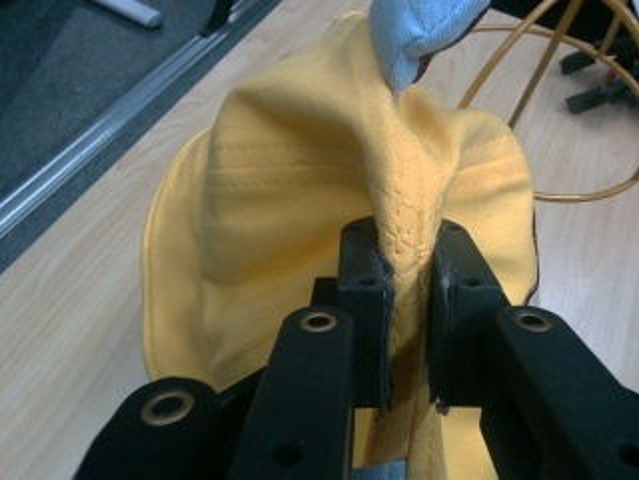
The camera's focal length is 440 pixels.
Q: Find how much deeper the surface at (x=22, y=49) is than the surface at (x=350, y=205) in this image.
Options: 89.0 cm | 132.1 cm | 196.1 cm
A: 132.1 cm
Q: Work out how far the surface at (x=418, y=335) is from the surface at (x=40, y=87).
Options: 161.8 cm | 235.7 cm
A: 161.8 cm
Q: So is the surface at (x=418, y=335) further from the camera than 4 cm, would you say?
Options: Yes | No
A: Yes
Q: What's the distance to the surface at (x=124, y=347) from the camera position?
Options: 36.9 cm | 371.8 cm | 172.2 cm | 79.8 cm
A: 36.9 cm
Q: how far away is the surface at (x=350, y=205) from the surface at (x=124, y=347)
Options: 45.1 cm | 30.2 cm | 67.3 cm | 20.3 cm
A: 30.2 cm
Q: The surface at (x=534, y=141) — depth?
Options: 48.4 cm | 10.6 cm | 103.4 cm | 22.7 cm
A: 48.4 cm
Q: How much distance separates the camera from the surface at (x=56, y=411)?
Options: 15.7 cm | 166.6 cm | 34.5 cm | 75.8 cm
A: 34.5 cm
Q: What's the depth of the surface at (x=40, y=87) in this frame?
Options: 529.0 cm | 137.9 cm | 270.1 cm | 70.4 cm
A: 137.9 cm
